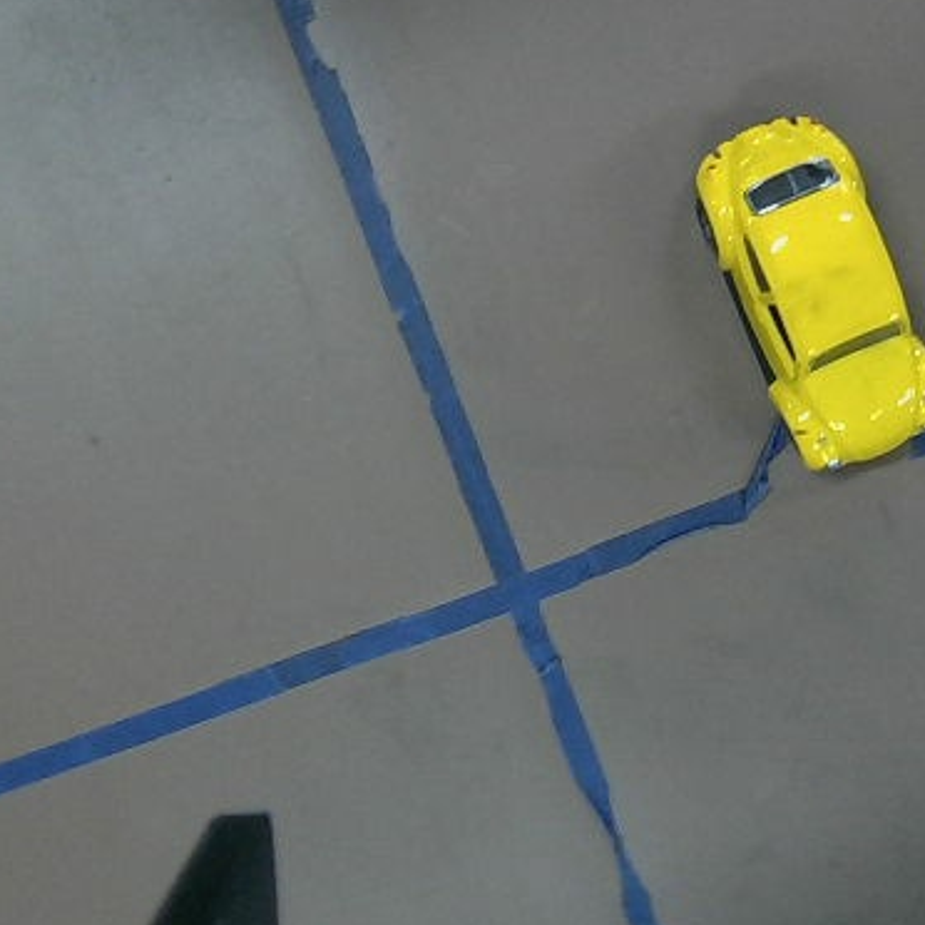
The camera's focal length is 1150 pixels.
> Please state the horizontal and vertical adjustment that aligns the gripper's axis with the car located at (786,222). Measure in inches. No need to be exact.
2 inches to the right, 4 inches up
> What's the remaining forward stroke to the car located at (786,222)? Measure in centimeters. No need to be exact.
18 centimeters
